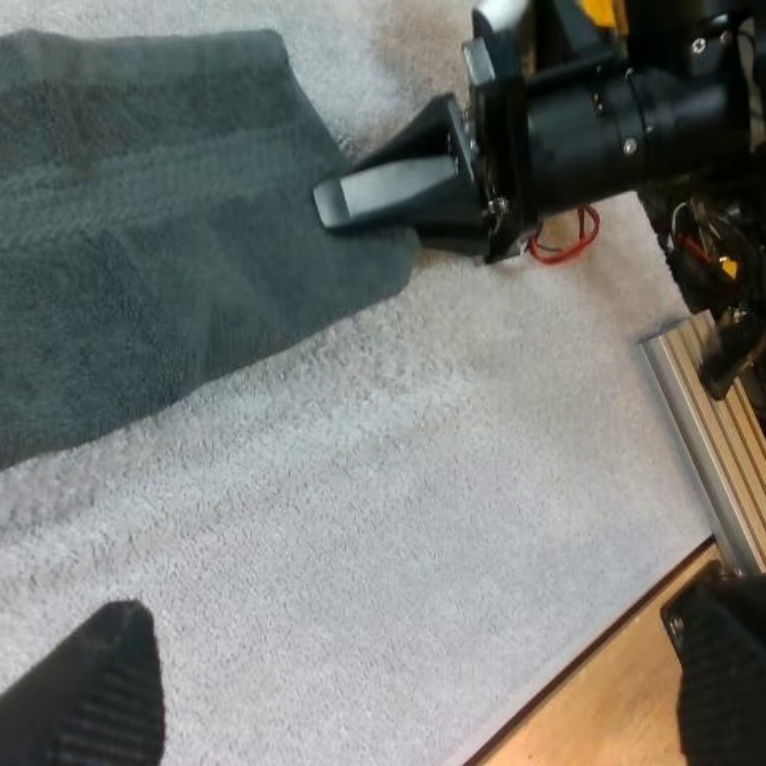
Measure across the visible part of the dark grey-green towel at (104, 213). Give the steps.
True size ≈ 14.9 cm
Edges: (76, 41), (138, 417)
Size in the image = sqrt((138 - 76)^2 + (417 - 41)^2) = 381 px
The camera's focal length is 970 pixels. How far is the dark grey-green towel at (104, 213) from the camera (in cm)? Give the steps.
Depth = focal length * true size / size in the image = 970 * 14.9 / 381 = 37.9 cm
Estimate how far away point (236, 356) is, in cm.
38.3
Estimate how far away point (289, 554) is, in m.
0.38
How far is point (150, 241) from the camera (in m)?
0.37
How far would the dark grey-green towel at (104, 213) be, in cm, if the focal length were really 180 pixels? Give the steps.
Depth = focal length * true size / size in the image = 180 * 14.9 / 381 = 7.0 cm
